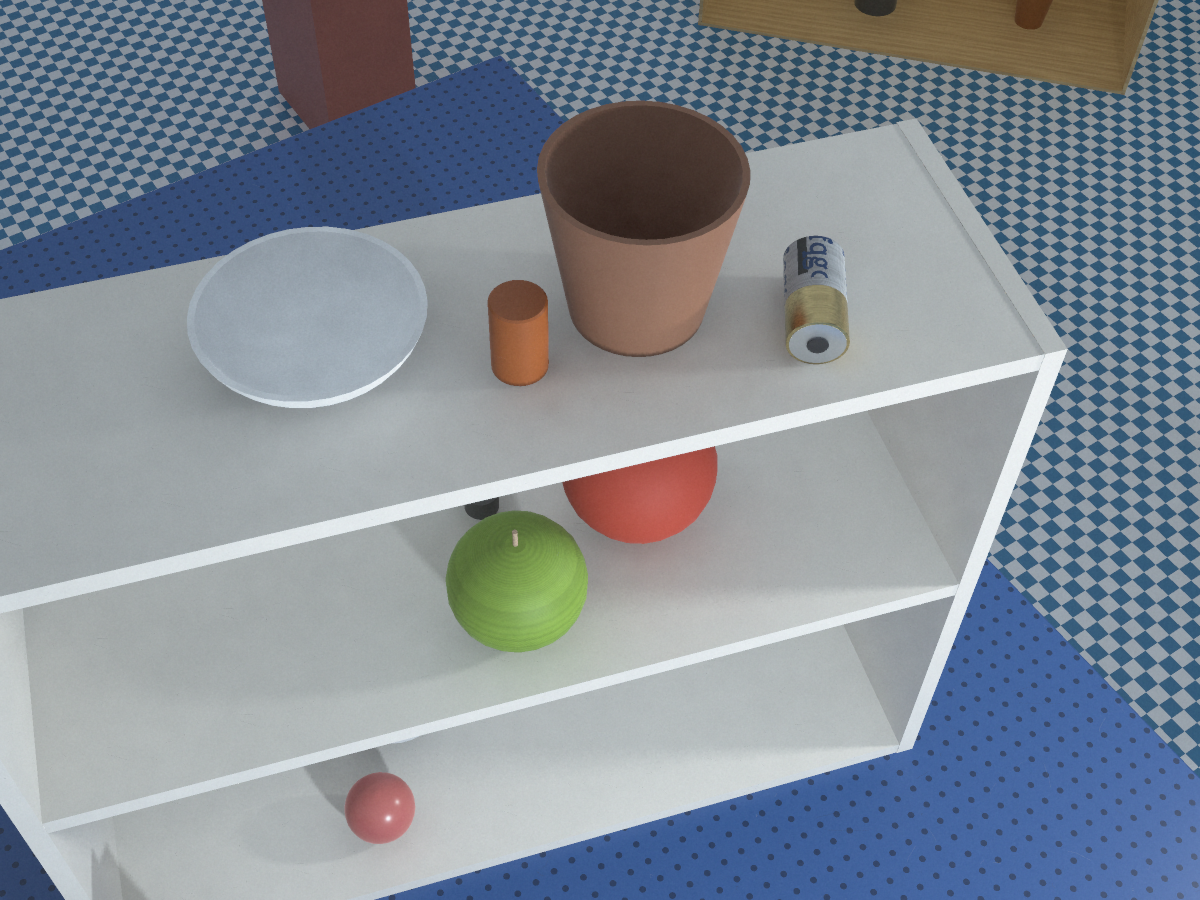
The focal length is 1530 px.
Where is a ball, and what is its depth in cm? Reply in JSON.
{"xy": [379, 808], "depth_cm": 84.8}
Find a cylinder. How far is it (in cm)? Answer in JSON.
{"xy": [518, 332], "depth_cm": 59.8}
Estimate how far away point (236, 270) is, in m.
0.634
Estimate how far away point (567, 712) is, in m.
0.929
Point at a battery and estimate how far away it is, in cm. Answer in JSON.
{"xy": [815, 300], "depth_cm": 62.1}
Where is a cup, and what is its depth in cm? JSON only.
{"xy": [643, 197], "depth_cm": 64.5}
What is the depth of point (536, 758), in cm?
91.0
